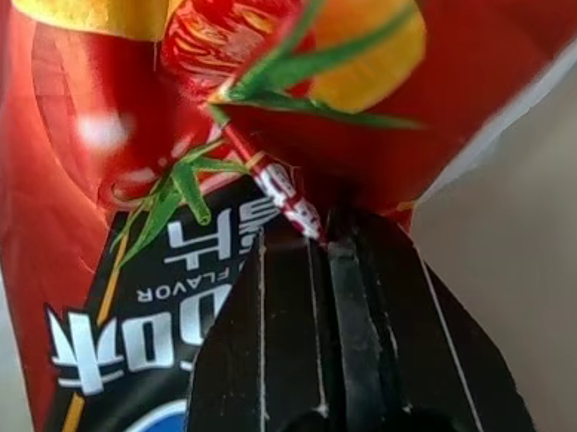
Which is farther away in this picture, the surface at (71,316) or the surface at (309,287)?
surface at (71,316)
How far is the surface at (386,181) from where the picture was taken, in centimetres?
8.7
How much farther from the camera is the surface at (98,420) than the surface at (120,138), in centimetres?
2.3
